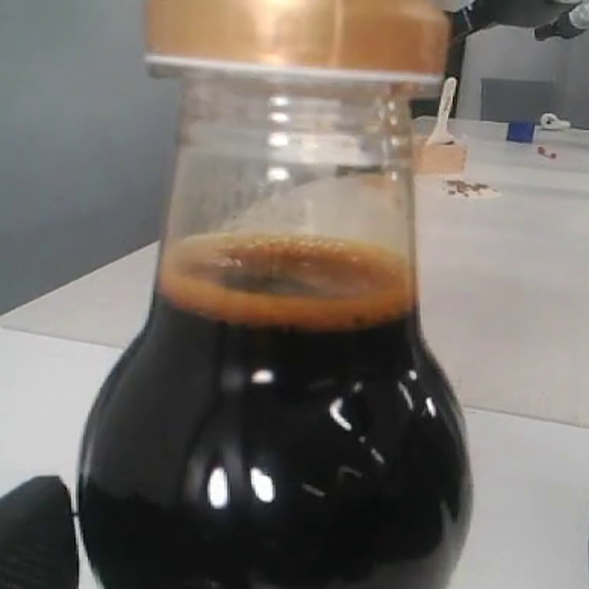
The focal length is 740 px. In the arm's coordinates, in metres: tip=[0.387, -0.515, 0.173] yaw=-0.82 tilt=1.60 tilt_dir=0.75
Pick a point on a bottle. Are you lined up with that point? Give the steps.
Bottle: pixel (274, 483)
Going straight down, the gripper lands at: (338, 528)
Offset right in the image ≈ -0.010 m
Offset up in the image ≈ -0.014 m (measured parallel to the ground, though from here the point appears above the landing spot)
Image right, in the arm's axes = (cos(yaw), sin(yaw)) = (cos(-0.82), sin(-0.82)) = (0.682, -0.731)
Image up, in the arm's axes = (-sin(yaw), cos(yaw)) = (0.731, 0.682)
Move = offset right · image right + offset up · image up = -0.010 · (0.682, -0.731) + (-0.014) · (0.731, 0.682) = (-0.017, -0.002) m
Goal = tip + move = (0.387, -0.515) + (-0.017, -0.002) = (0.370, -0.517) m
Length of the move = √((-0.017)² + (-0.002)²) = 0.017 m
Lined up (within 0.02 m)? 0.017 < 0.02, so yes
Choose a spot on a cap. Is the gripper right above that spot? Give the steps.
Cap: pixel (332, 38)
Going straight down, the gripper lands at: (338, 528)
Offset right in the image ≈ -0.005 m
Offset up in the image ≈ -0.012 m (measured parallel to the ground, though from here the point appears above the landing spot)
Image right, in the arm's axes = (cos(yaw), sin(yaw)) = (cos(-0.82), sin(-0.82)) = (0.682, -0.731)
Image up, in the arm's axes = (-sin(yaw), cos(yaw)) = (0.731, 0.682)
Move = offset right · image right + offset up · image up = -0.005 · (0.682, -0.731) + (-0.012) · (0.731, 0.682) = (-0.012, -0.005) m
Goal = tip + move = (0.387, -0.515) + (-0.012, -0.005) = (0.375, -0.520) m
Length of the move = √((-0.012)² + (-0.005)²) = 0.013 m
Lined up (within 0.02 m)? 0.013 < 0.02, so yes
